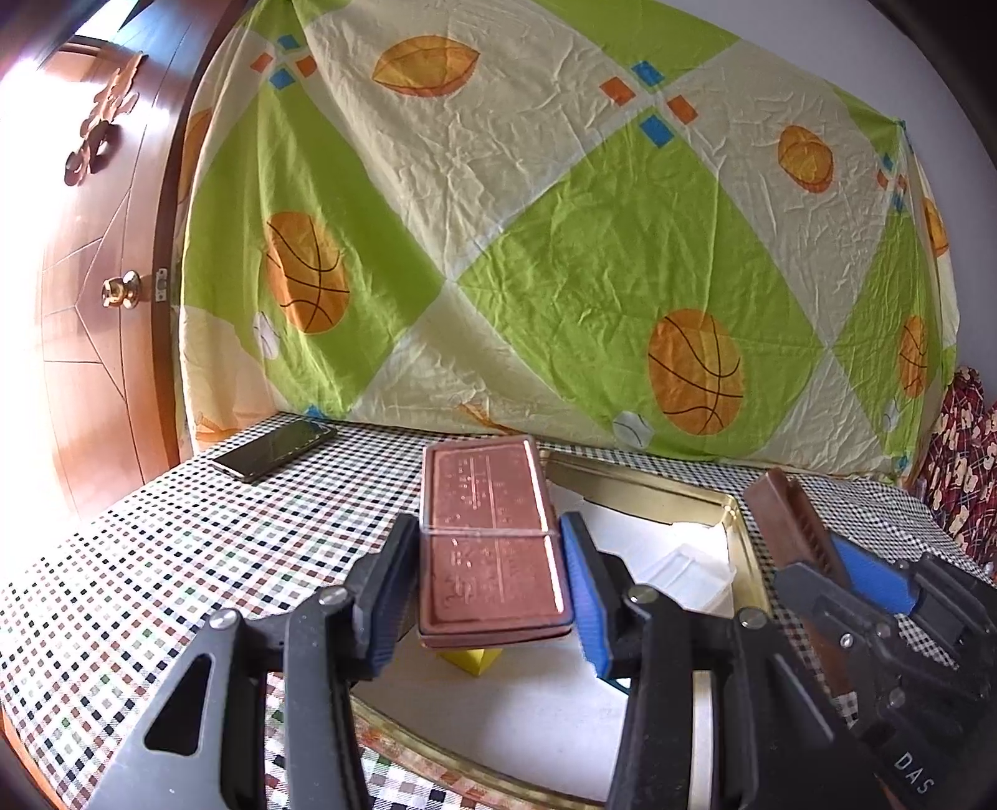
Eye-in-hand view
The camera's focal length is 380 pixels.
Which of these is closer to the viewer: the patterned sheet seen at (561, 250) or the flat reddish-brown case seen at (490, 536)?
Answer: the flat reddish-brown case
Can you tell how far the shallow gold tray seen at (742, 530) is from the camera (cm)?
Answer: 24.0 centimeters
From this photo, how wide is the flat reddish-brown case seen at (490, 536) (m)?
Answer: 0.042 meters
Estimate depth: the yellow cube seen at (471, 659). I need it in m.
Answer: 0.163 meters
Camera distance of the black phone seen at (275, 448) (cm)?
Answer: 39.2 centimeters
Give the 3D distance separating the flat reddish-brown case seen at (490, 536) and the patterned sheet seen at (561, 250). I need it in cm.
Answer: 38.0 centimeters
